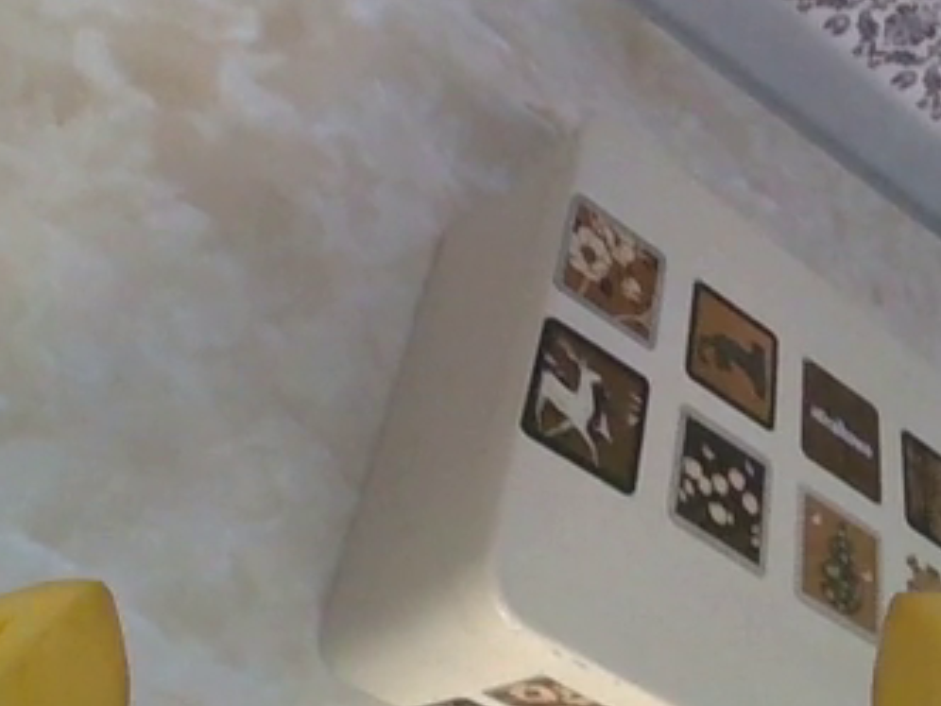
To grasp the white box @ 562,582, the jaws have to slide right.
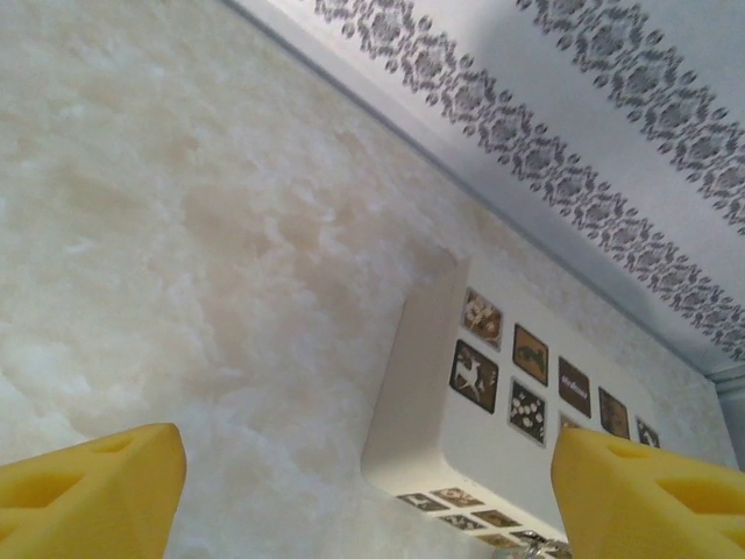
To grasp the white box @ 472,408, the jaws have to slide right.
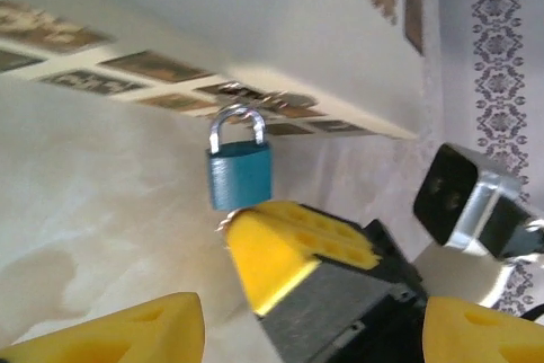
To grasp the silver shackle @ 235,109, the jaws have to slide left.
